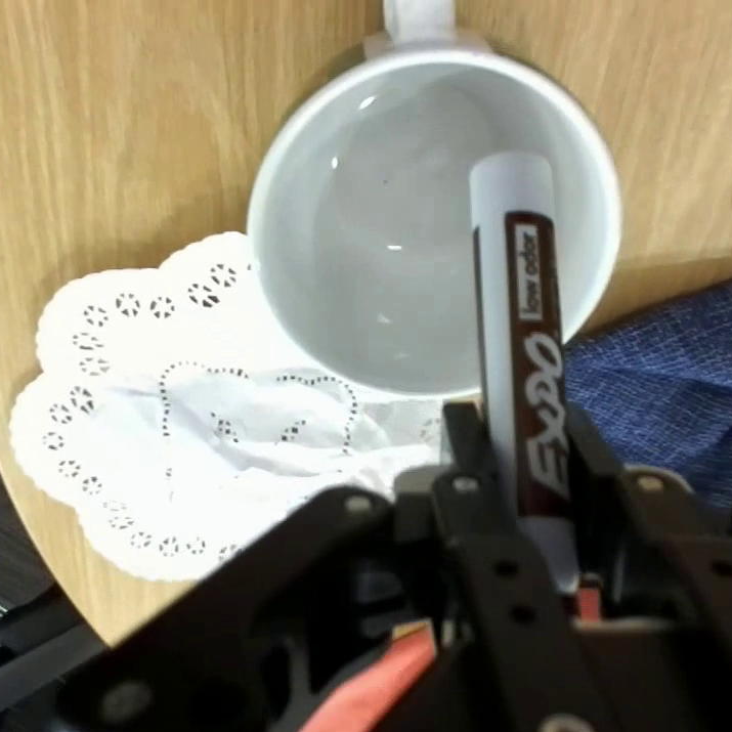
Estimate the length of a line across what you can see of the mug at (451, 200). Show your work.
Real size ≈ 12.2 cm
Edges: (319, 363), (550, 80)
Size in the image = sqrt((550 - 319)^2 + (363 - 80)^2) = 365 px
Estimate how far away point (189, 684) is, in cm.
8.4
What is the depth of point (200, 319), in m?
0.361
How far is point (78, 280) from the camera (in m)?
0.348
